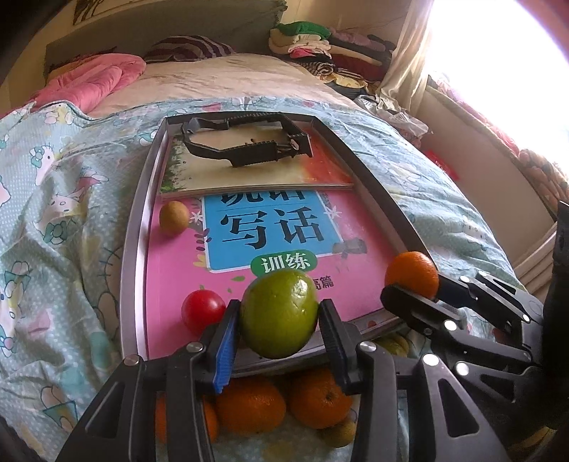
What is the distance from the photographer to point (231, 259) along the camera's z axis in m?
0.158

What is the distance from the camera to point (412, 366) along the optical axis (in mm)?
66

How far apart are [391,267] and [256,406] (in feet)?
0.374

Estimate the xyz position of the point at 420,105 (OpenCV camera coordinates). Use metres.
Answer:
(1.086, -1.137, 1.190)

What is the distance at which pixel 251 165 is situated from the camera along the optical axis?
216 millimetres

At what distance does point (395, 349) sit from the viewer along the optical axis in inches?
5.34

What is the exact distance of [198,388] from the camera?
62 mm

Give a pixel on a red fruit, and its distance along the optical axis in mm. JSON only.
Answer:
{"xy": [201, 311], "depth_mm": 106}

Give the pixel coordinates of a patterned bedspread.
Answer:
(60, 213)

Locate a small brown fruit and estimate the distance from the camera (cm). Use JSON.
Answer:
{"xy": [174, 218], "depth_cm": 14.8}

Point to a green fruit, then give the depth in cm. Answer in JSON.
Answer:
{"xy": [279, 313], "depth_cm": 9.7}

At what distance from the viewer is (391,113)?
1136mm

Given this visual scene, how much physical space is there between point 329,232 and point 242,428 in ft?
0.542

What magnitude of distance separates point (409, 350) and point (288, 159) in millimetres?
226

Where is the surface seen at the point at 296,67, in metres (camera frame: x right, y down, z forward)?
(0.094, -1.226, 1.097)

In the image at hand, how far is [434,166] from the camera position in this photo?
1.243 feet

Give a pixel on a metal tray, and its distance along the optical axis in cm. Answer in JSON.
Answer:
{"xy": [133, 249], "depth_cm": 12.6}

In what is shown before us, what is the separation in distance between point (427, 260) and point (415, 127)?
1.426m

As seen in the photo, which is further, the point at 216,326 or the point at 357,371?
the point at 216,326

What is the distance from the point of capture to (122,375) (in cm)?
5.3

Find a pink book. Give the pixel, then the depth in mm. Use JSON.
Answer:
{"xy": [270, 256], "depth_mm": 166}

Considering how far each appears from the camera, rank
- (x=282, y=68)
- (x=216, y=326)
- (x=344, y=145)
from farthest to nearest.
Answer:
(x=282, y=68), (x=344, y=145), (x=216, y=326)
